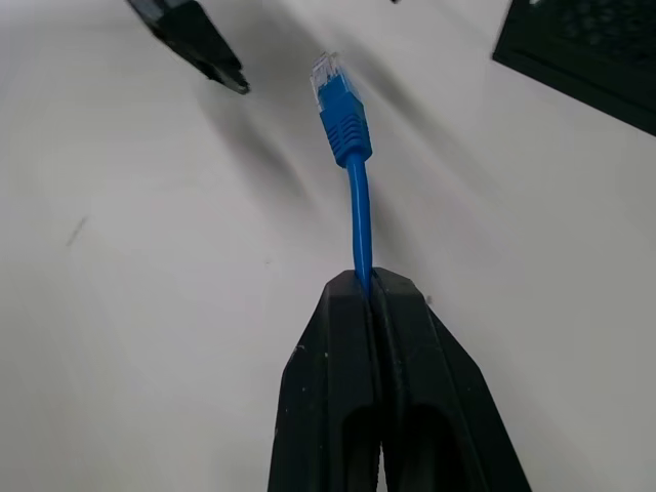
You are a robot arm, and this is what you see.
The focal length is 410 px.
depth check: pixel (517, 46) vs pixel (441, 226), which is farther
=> pixel (517, 46)
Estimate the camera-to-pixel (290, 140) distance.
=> 19.8 centimeters
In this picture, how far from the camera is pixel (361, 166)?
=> 10.8 centimeters
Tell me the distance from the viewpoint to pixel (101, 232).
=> 17.4 centimeters
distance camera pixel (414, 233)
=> 17.3 centimeters
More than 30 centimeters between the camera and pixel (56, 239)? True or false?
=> false
